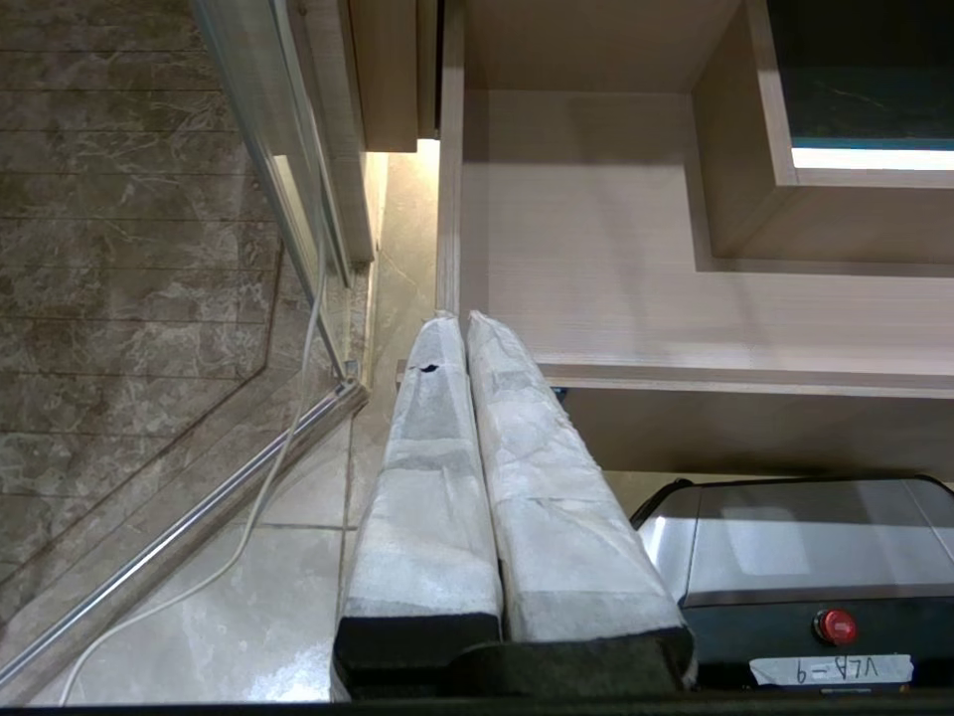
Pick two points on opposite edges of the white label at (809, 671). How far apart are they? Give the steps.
Physical size: about 12.4 cm
Edge pixels: (752, 673), (912, 668)
Apparent size = sqrt((912 - 752)^2 + (673 - 668)^2) = 160 px
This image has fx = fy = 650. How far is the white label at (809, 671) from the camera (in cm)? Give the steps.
Depth = focal length * physical size / apparent size = 650 * 12.4 / 160 = 50.4 cm
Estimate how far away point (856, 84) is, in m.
0.650
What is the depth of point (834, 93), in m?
0.646
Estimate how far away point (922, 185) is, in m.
0.472
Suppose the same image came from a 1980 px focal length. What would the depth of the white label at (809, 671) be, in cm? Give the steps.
Depth = focal length * physical size / apparent size = 1980 * 12.4 / 160 = 153.4 cm
